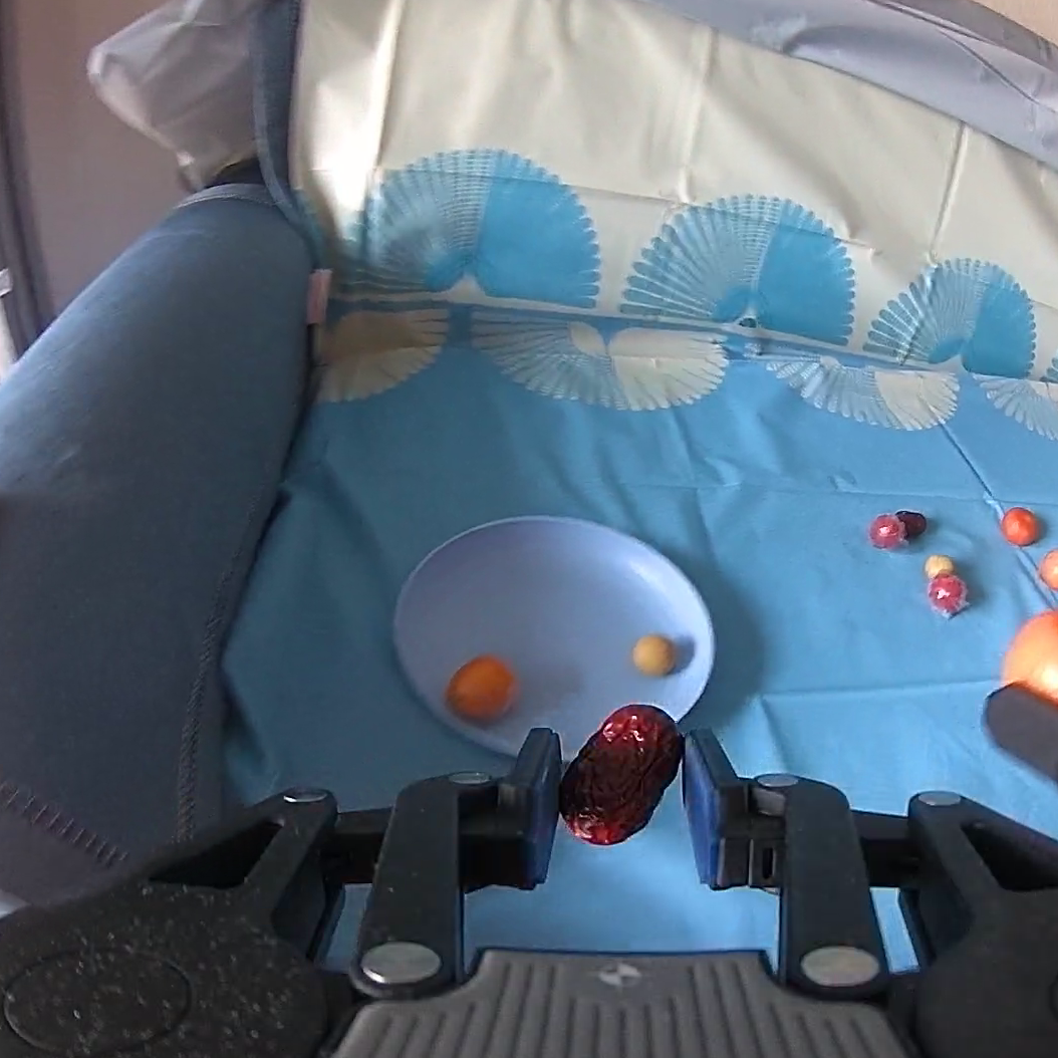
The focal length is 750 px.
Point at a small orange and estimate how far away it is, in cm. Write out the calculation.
Position in the image: (479, 689)
Opposite edges: (461, 720), (502, 662)
Size in pixels = sqrt((502 - 461)^2 + (720 - 662)^2) = 71 px
Physical size ≈ 4.1 cm
Depth = focal length * physical size / size in pixels = 750 * 4.1 / 71 = 43.3 cm
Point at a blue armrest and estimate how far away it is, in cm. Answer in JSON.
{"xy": [93, 458], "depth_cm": 31.8}
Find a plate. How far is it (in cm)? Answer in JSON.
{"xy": [544, 558], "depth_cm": 52.5}
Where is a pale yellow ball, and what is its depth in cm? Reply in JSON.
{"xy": [653, 653], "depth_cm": 46.5}
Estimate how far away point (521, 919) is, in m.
0.35
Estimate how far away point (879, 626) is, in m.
0.55
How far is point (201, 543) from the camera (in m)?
0.39
